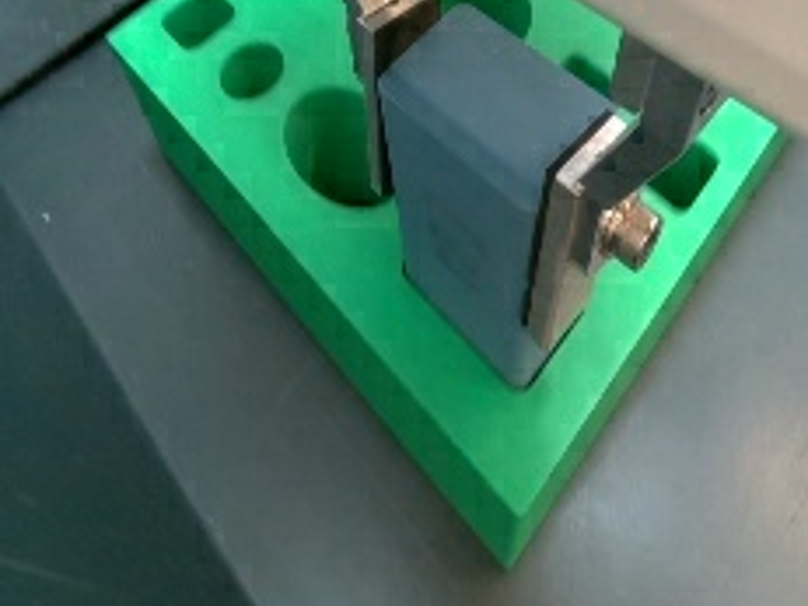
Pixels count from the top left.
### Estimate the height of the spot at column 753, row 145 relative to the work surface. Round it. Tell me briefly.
Its height is 5 cm.

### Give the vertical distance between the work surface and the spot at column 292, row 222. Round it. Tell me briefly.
Its height is 5 cm.

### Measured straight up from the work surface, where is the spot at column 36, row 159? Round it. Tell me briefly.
It's 0 cm up.

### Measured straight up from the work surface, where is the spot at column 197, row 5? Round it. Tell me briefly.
It's 5 cm up.

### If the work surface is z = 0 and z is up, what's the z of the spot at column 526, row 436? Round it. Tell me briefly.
Its height is 5 cm.

